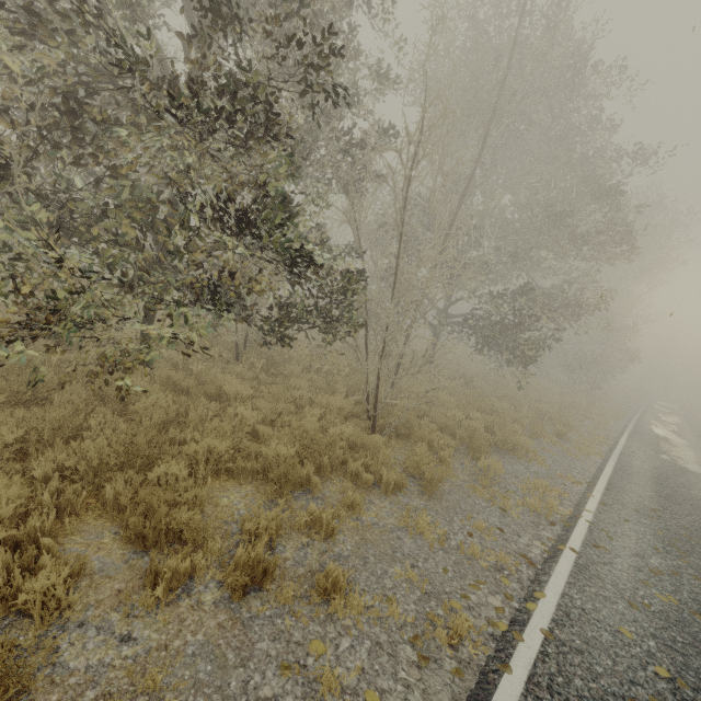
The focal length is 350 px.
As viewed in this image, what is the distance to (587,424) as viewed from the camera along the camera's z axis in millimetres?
17109

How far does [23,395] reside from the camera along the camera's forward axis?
5371 mm

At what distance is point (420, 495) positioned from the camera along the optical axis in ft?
20.7

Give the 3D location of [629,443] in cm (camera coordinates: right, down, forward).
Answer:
(1182, 393, 1487)

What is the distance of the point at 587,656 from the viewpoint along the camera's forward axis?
3.71 m

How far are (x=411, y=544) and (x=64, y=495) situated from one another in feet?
14.3

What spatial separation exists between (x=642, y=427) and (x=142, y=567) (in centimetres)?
2504

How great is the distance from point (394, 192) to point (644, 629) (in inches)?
333

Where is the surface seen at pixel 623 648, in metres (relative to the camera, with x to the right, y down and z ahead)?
(3.06, 3.34, 3.93)

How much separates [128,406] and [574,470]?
11.4 metres

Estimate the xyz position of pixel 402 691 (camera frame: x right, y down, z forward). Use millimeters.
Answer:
(450, 2949, 3029)

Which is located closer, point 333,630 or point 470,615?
point 333,630

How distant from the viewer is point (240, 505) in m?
4.80

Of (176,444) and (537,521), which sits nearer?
(176,444)

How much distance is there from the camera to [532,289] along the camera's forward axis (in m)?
14.0

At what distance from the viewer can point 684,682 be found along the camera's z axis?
12.0 ft

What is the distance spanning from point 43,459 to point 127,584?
216 cm

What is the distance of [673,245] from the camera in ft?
92.8

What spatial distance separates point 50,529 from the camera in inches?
138

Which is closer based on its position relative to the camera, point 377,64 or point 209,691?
point 209,691

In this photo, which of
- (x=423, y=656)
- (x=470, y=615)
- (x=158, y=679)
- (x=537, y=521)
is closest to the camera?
(x=158, y=679)

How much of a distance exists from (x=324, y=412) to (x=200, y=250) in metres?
4.91

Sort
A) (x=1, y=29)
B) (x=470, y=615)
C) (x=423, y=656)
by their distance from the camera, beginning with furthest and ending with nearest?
1. (x=1, y=29)
2. (x=470, y=615)
3. (x=423, y=656)
